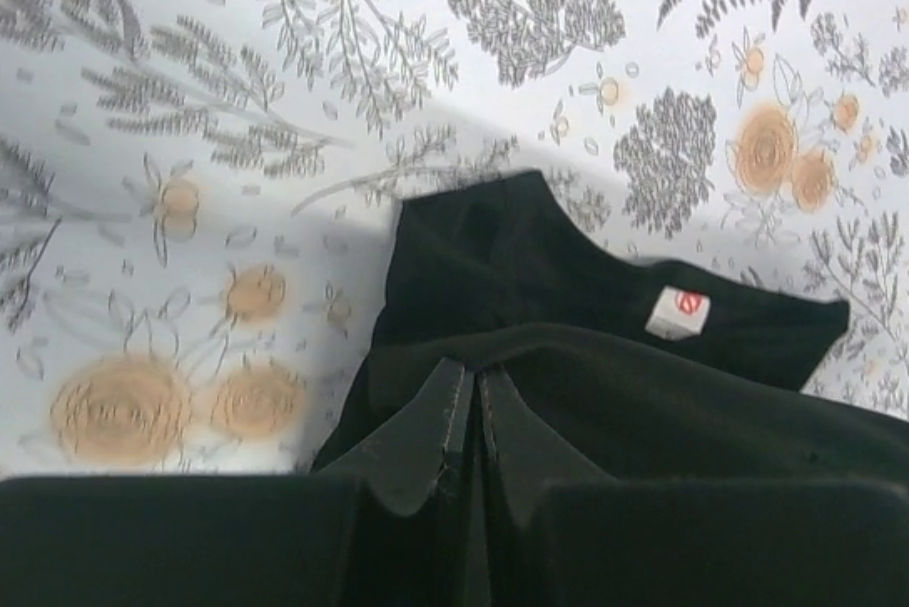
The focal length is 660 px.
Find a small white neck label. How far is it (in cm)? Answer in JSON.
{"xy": [679, 313], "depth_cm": 30.3}
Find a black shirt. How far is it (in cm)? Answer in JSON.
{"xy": [625, 380], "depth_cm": 23.7}
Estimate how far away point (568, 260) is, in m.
0.269
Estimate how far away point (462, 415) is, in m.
0.104
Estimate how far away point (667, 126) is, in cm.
27.7
